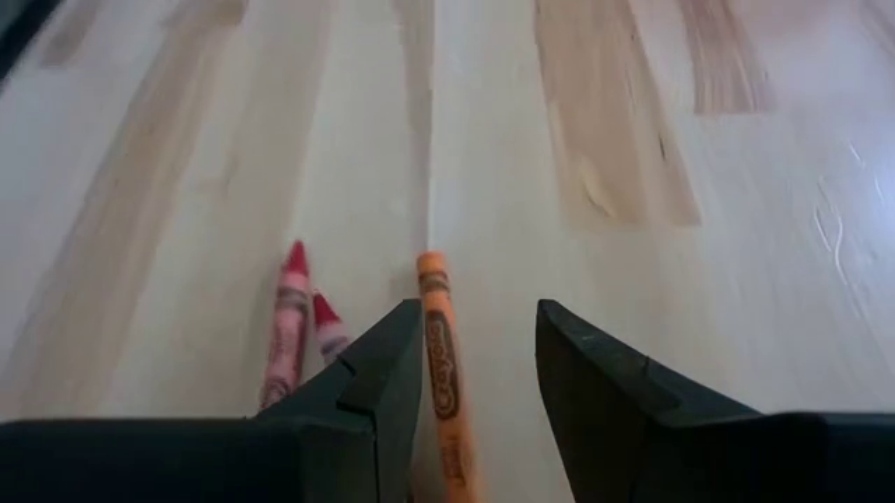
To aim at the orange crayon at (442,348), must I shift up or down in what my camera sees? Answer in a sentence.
To aim directly at the orange crayon at (442,348), the end effector must shift, in its own camera frame, down.
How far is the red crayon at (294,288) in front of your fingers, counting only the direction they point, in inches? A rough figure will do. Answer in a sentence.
In the gripper's forward direction, the gap from the tips to the red crayon at (294,288) measures 1 inch.
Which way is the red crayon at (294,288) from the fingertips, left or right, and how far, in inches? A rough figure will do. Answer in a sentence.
In the left-right direction, the red crayon at (294,288) is displaced from the claw by 2 inches to the left.
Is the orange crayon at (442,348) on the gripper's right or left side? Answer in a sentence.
The lateral correction needed for the orange crayon at (442,348) is to the left.
